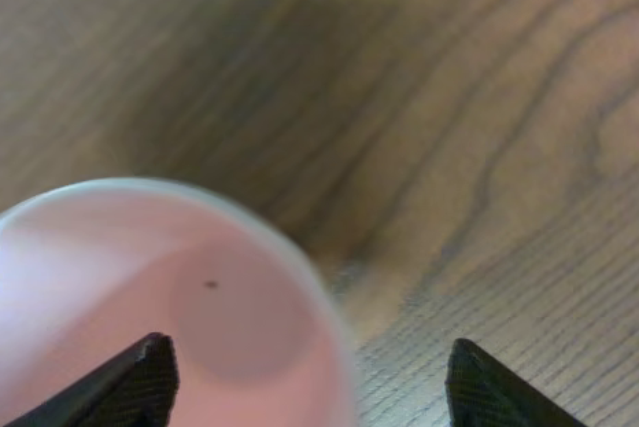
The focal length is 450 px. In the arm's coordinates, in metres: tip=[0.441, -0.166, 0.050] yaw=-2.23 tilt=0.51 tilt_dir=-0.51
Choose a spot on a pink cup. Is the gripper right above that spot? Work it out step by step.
Pink cup: pixel (242, 304)
Spot straight below the gripper: (320, 325)
Offset right in the picture ≈ -0.028 m
Offset up in the picture ≈ 0.006 m
Picture right, in the arm's axes = (cos(yaw), sin(yaw)) = (cos(-2.23), sin(-2.23)) = (-0.612, -0.790)
Picture up, in the arm's axes = (-sin(yaw), cos(yaw)) = (0.790, -0.612)
Move = offset right × picture right + offset up × picture up = -0.028 × (-0.612, -0.790) + 0.006 × (0.790, -0.612) = (0.022, 0.018) m
Goal = tip + move = (0.441, -0.166) + (0.022, 0.018) = (0.463, -0.148) m
Distance to move = √(0.022² + 0.018²) = 0.028 m
Lined up (within 0.02 m)? 0.028 ≥ 0.02, so no
